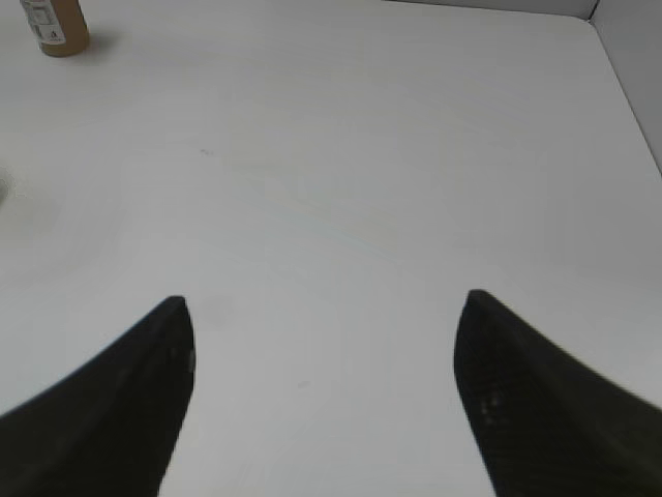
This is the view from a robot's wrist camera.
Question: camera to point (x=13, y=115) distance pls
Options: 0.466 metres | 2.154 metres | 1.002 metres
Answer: 0.466 metres

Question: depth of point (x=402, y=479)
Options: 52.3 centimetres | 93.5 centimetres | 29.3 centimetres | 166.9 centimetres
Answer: 29.3 centimetres

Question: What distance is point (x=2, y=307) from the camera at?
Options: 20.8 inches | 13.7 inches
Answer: 13.7 inches

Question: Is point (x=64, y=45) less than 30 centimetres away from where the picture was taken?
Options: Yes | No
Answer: No

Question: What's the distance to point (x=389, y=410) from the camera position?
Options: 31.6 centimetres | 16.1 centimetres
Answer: 31.6 centimetres

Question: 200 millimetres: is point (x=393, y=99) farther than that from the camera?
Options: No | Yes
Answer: Yes

